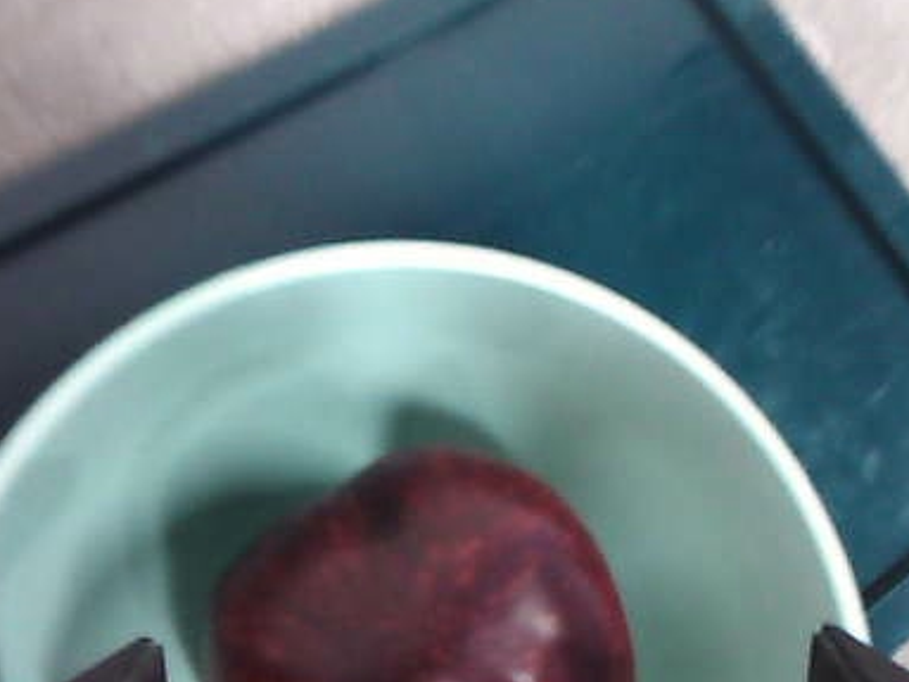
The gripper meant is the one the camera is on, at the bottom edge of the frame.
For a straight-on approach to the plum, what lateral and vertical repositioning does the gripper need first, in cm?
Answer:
1.0 left / 0.9 down
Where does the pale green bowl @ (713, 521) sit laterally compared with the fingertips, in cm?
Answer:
3.3 right
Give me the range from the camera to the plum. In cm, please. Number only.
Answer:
13.7
